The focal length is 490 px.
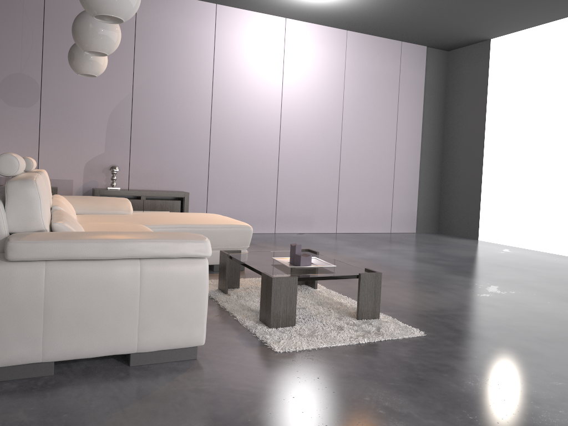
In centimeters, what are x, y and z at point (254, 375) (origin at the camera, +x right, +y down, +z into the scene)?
(-12, 76, 200)

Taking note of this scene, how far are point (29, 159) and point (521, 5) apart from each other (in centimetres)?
561

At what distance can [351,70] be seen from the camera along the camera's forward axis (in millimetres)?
7294

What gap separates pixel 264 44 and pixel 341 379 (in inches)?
215

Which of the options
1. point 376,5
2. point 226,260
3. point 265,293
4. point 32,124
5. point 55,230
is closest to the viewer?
point 55,230

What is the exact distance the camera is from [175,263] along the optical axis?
2.06m

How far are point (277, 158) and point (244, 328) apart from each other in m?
4.40

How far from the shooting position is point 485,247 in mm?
6529

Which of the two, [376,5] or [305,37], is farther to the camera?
[305,37]

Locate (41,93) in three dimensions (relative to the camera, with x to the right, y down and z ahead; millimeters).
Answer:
(-2751, -1082, 5582)

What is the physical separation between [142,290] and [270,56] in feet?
17.2

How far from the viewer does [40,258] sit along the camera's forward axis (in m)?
1.84

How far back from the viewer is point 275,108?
6.81 m

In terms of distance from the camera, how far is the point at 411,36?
24.2ft

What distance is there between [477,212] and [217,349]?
20.0ft

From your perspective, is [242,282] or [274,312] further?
[242,282]

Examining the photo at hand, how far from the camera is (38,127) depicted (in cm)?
558

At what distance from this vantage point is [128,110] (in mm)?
5989

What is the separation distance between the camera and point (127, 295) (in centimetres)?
197

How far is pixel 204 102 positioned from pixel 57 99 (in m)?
1.74

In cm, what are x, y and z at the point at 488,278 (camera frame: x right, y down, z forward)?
(182, 80, 435)

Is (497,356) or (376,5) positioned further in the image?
(376,5)

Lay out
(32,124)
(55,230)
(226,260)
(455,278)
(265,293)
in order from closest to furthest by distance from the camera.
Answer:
1. (55,230)
2. (265,293)
3. (226,260)
4. (455,278)
5. (32,124)
